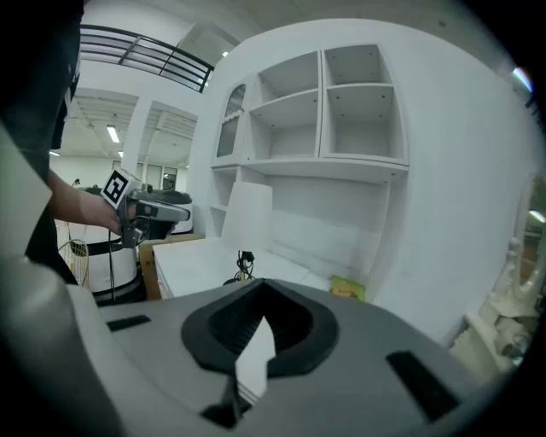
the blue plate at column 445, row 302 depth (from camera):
not found
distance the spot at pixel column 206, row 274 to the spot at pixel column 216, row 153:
72.1 cm
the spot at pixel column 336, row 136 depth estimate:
56.3 cm
